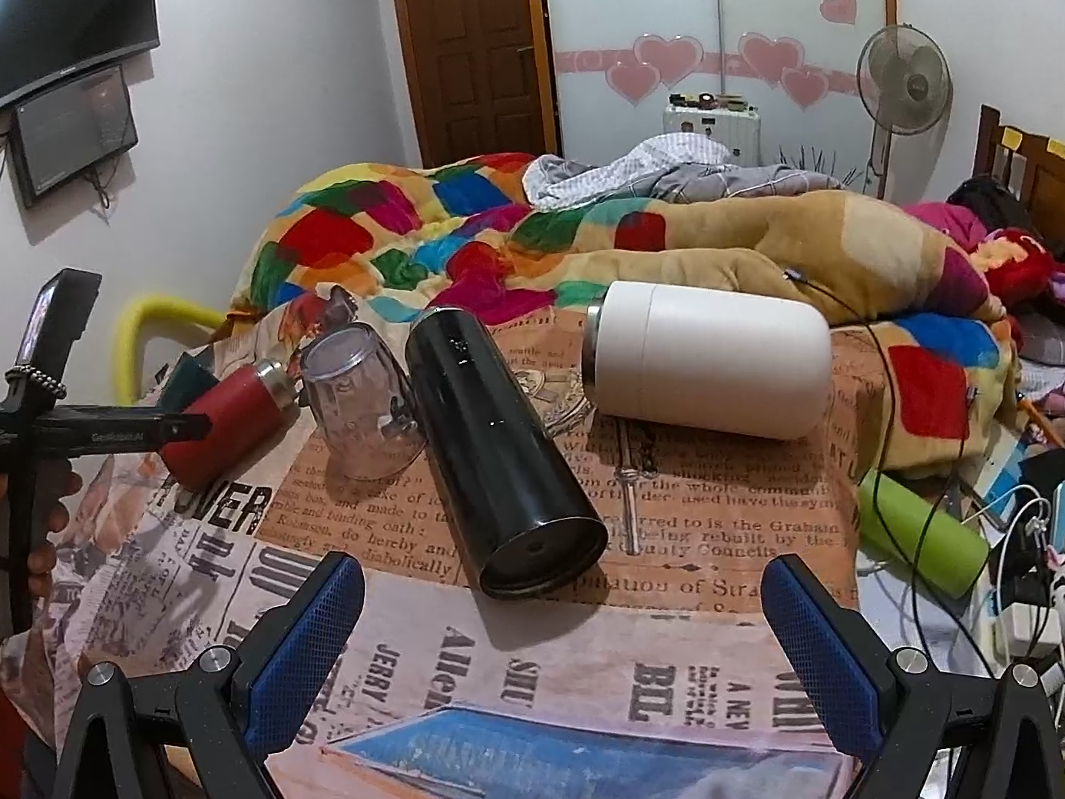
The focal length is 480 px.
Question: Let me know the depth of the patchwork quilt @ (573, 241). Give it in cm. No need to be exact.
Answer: Approximately 71 cm.

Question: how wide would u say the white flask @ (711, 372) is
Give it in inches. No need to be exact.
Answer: About 3 in across.

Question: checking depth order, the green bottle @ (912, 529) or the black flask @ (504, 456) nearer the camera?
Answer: The black flask is nearer.

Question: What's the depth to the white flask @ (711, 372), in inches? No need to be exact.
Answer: That's 9 in.

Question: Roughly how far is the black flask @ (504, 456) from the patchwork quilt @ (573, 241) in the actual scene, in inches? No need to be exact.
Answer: I get 23 in.

